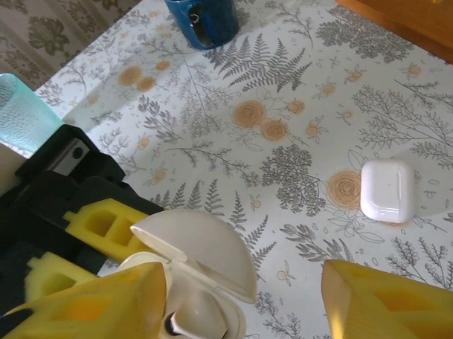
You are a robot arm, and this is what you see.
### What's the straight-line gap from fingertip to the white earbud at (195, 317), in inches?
~0.8 inches

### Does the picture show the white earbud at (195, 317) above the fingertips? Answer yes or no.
No

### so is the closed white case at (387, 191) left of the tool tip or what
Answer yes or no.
No

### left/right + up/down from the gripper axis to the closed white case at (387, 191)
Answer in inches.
5.1 inches right, 2.2 inches down

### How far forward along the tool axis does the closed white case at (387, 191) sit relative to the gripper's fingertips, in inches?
~5.9 inches

